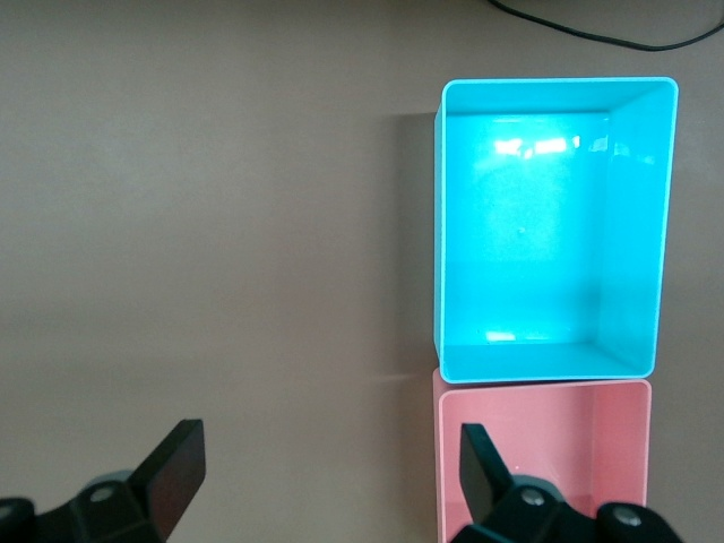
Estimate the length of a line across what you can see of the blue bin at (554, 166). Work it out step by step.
Actual span ≈ 31.6 cm
Opposite edges: (556, 79), (556, 379)
Span in the image = 379 - 79 = 300 px
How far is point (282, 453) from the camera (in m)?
0.599
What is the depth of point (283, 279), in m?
0.563
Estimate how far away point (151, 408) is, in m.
0.588
